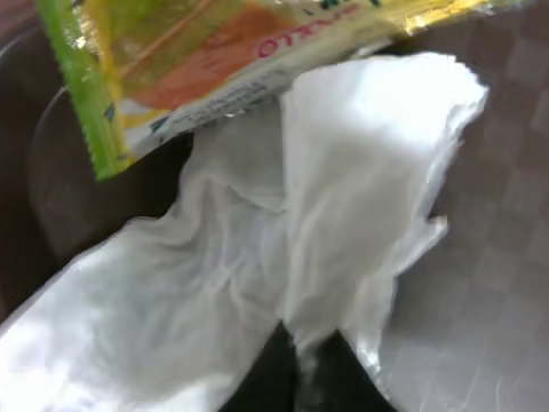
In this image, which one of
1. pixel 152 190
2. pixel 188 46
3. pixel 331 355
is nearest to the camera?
pixel 331 355

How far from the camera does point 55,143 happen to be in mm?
130

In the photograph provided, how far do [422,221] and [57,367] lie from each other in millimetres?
122

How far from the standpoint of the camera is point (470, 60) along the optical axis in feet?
0.364

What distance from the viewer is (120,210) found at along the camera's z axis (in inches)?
5.01

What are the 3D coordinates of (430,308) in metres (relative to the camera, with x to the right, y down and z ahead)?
(0.050, 0.033, 0.114)

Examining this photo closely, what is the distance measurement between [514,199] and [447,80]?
4.3 centimetres

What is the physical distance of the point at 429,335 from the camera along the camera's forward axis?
0.375 ft

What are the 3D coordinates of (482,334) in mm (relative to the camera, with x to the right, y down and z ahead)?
(66, 41, 112)

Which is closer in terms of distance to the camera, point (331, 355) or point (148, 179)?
point (331, 355)

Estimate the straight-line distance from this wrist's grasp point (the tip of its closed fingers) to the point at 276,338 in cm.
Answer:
1.8

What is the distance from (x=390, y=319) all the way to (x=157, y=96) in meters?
0.097

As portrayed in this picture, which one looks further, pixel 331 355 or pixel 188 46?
pixel 188 46

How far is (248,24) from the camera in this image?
4.11 inches

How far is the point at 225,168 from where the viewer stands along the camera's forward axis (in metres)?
0.119

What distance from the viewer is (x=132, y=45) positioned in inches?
4.04

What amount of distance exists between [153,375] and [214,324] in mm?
25

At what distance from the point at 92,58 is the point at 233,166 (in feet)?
0.157

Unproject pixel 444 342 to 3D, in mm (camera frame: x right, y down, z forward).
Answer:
(54, 44, 114)

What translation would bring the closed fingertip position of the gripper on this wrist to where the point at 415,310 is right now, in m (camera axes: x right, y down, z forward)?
(0.039, -0.001, 0.020)

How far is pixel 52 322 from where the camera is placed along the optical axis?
120 millimetres

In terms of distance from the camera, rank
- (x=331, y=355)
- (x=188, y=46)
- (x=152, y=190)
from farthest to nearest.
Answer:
(x=152, y=190) > (x=188, y=46) > (x=331, y=355)

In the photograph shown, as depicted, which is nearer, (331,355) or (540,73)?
(331,355)

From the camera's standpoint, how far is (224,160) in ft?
0.391

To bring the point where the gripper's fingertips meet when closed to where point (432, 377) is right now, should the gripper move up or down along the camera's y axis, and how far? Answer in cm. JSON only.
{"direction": "down", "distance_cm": 2.1}

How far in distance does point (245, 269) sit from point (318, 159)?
41mm

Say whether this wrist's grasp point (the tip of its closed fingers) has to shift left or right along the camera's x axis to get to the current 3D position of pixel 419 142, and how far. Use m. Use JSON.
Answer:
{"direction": "right", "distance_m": 0.036}
